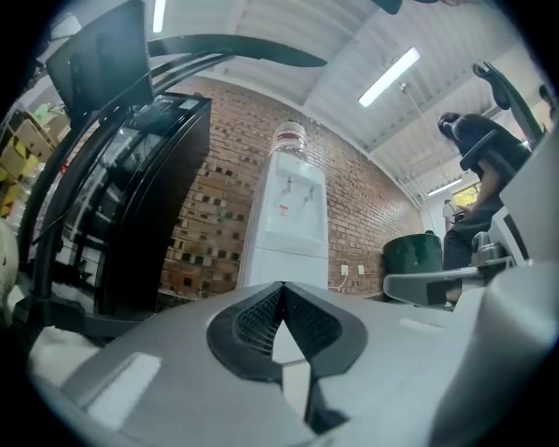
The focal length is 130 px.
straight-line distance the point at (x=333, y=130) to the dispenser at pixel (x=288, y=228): 2.20 m.
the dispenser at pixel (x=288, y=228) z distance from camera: 0.49 m.
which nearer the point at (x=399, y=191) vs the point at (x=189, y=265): The point at (x=189, y=265).
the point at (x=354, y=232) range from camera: 1.23 m.
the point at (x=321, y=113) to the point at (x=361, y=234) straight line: 2.06 m.
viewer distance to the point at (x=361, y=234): 1.28 m.
